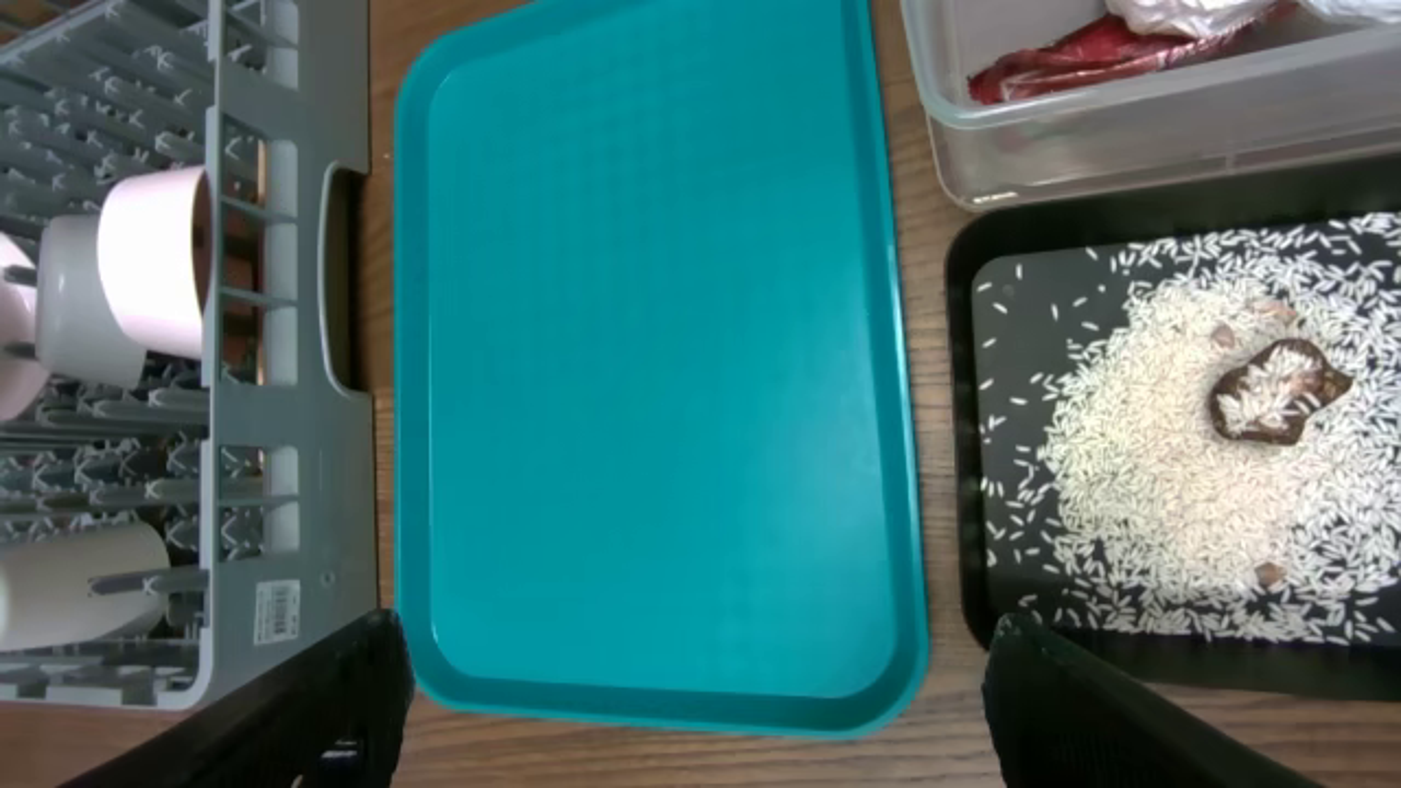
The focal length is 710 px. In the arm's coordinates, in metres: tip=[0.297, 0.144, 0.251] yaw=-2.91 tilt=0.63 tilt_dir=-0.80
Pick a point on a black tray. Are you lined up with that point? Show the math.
Black tray: pixel (1340, 189)
Spot straight below the gripper: (887, 517)
Error right in the image ≈ 0.176 m
Error up in the image ≈ 0.133 m
Image right, in the arm's axes = (cos(yaw), sin(yaw)) = (cos(-2.91), sin(-2.91)) = (-0.973, -0.230)
Image up, in the arm's axes = (-sin(yaw), cos(yaw)) = (0.230, -0.973)
Move = error right × image right + error up × image up = 0.176 × (-0.973, -0.230) + 0.133 × (0.230, -0.973) = (-0.141, -0.170) m
New position = tip + move = (0.297, 0.144) + (-0.141, -0.170) = (0.156, -0.026) m
Distance to move = √((-0.141)² + (-0.170)²) = 0.221 m
Lined up (within 0.02 m)? 0.221 ≥ 0.02, so no
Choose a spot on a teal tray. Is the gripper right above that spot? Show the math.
Teal tray: pixel (660, 572)
Spot straight below the gripper: (887, 517)
Error right in the image ≈ -0.118 m
Error up in the image ≈ -0.034 m
Image right, in the arm's axes = (cos(yaw), sin(yaw)) = (cos(-2.91), sin(-2.91)) = (-0.973, -0.230)
Image up, in the arm's axes = (-sin(yaw), cos(yaw)) = (0.230, -0.973)
Move = error right × image right + error up × image up = -0.118 × (-0.973, -0.230) + (-0.034) × (0.230, -0.973) = (0.107, 0.060) m
New position = tip + move = (0.297, 0.144) + (0.107, 0.060) = (0.404, 0.204) m
Distance to move = √(0.107² + 0.060²) = 0.123 m
Lined up (within 0.02 m)? 0.123 ≥ 0.02, so no
